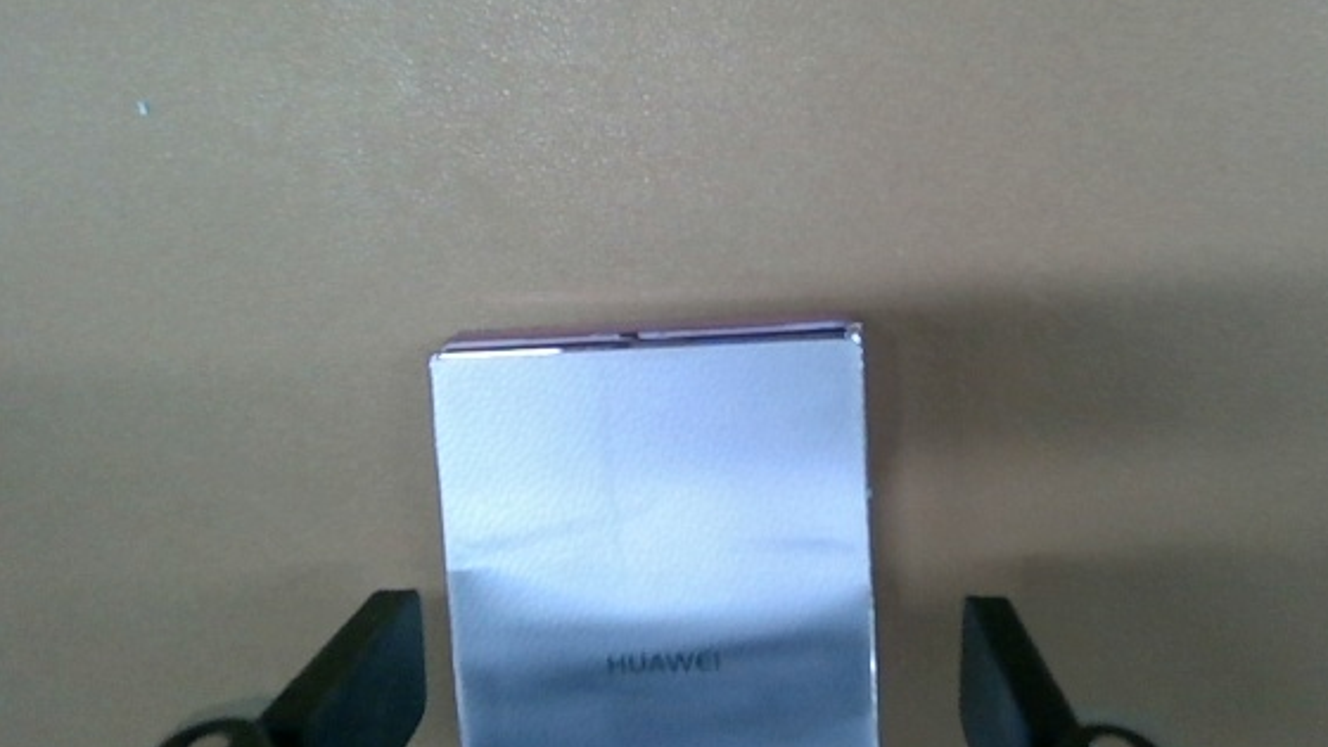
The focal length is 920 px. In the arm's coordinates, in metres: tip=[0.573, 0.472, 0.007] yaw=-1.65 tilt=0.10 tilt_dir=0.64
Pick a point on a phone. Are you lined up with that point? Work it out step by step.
Phone: at (655, 567)
Going straight down, the gripper lands at: (702, 619)
Gap right in the picture ≈ -0.007 m
Gap up in the picture ≈ 0.011 m
Picture right, in the arm's axes = (cos(yaw), sin(yaw)) = (cos(-1.65), sin(-1.65)) = (-0.079, -0.997)
Picture up, in the arm's axes = (-sin(yaw), cos(yaw)) = (0.997, -0.079)
Move = gap right × picture right + gap up × picture up = -0.007 × (-0.079, -0.997) + 0.011 × (0.997, -0.079) = (0.012, 0.006) m
Goal = tip + move = (0.573, 0.472) + (0.012, 0.006) = (0.585, 0.478) m
Length of the move = √(0.012² + 0.006²) = 0.013 m
Lined up (within 0.02 m)? 0.013 < 0.02, so yes
